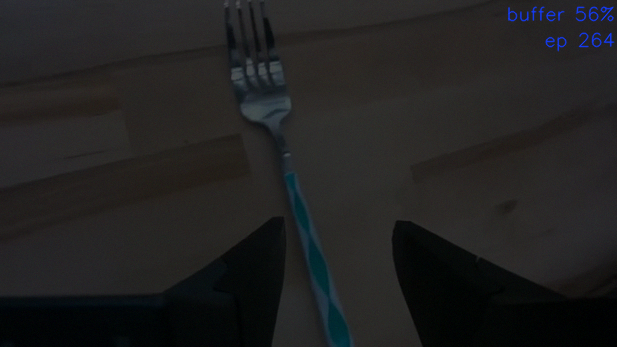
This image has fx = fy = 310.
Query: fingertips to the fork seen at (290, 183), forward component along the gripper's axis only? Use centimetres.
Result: 6.3
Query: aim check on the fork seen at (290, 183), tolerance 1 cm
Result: no
